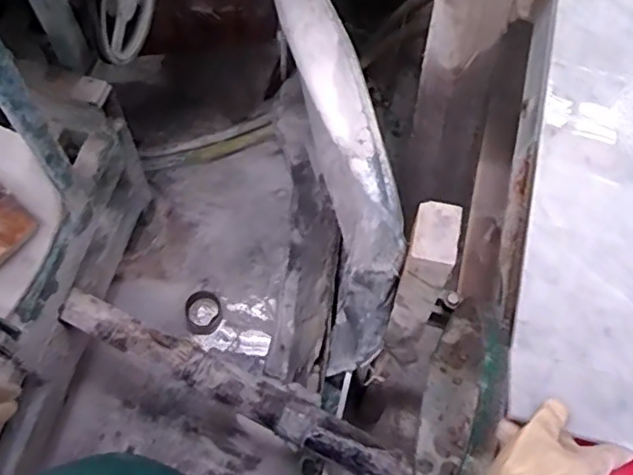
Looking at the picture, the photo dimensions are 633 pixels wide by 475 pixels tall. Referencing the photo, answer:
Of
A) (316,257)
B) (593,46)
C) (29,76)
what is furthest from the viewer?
(316,257)

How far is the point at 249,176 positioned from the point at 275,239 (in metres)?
0.169

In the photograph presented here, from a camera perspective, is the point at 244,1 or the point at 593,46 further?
the point at 244,1

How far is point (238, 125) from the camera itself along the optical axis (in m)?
1.497

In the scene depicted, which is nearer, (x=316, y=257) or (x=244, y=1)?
(x=316, y=257)

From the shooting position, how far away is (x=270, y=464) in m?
1.239

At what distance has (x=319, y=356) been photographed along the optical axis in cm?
113.1

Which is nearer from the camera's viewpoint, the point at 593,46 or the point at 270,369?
the point at 593,46

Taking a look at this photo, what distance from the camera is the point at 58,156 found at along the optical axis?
2.878 ft

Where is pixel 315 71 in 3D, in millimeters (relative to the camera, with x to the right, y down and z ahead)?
(-2, -246, 885)

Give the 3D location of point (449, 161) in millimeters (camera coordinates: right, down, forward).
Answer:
(230, -132, 1039)

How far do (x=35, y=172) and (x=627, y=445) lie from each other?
92.0 centimetres

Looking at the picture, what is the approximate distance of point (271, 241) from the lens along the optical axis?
143.8 centimetres

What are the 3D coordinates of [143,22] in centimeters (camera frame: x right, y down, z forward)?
(-30.3, -37.7, 103.6)

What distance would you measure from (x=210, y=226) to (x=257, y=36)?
1.681ft

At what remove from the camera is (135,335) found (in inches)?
39.73

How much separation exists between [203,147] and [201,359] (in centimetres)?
64.6

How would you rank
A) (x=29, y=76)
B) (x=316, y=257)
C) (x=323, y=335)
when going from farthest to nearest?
(x=316, y=257)
(x=323, y=335)
(x=29, y=76)

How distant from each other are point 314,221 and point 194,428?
1.703 feet

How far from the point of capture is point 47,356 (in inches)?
40.10

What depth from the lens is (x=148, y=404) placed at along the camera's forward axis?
4.088 feet

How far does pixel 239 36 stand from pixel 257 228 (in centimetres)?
49.9

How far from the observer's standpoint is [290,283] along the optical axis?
138.9 centimetres
